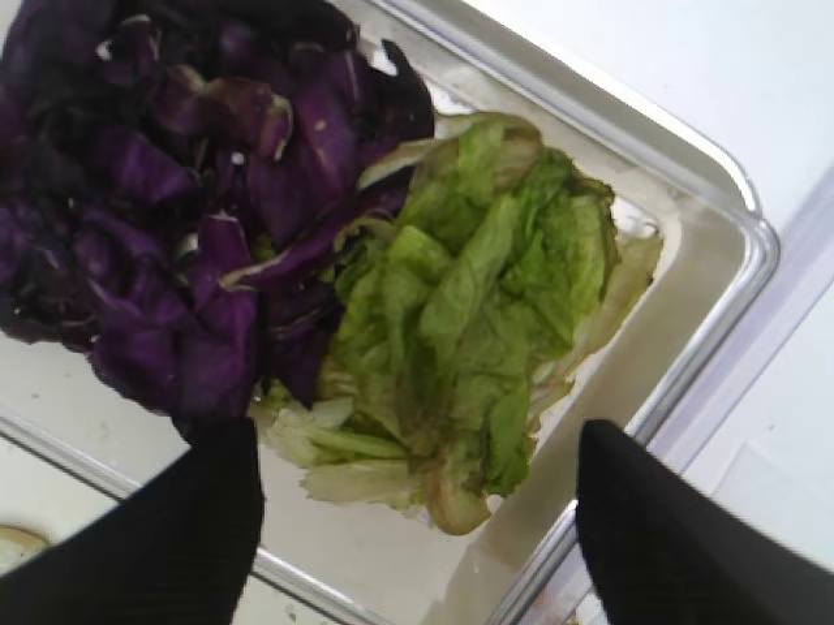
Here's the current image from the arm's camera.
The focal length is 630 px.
So is the tray at (362, 563) left of the fingers, or right of them? left
Camera frame question: should the TCP go up or down to point at the tray at (362, 563)? down
How far ahead, along the approach direction, is the tray at (362, 563) from the gripper fingers? about 6.9 cm
